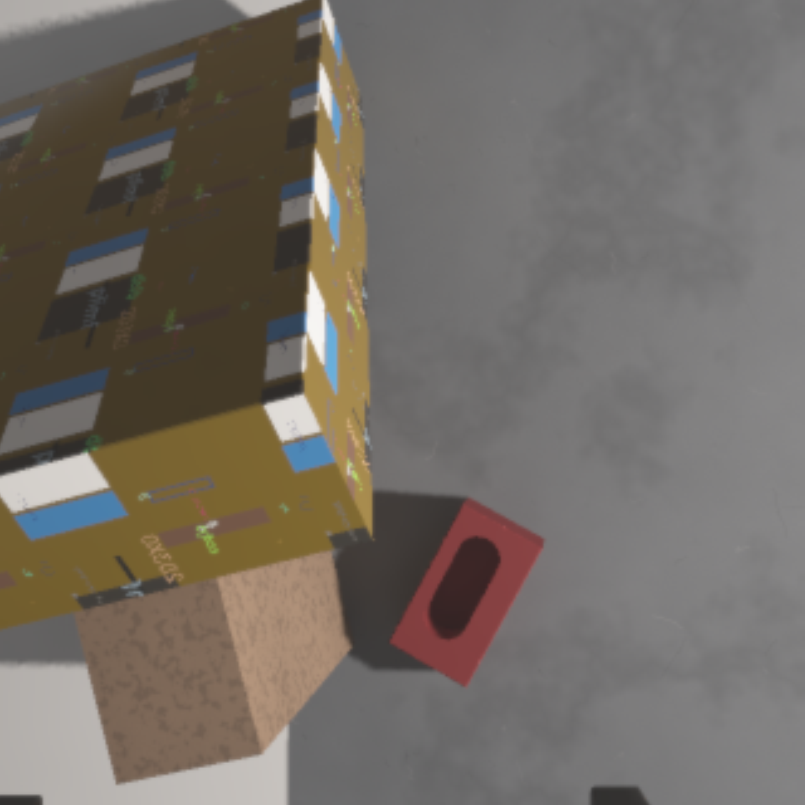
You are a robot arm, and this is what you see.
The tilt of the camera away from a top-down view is 9 degrees.
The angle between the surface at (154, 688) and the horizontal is 0 degrees.
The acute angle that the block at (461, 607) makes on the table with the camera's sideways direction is 62 degrees.
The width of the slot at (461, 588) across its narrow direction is 1.8 centimetres.
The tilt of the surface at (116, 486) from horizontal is 39 degrees.
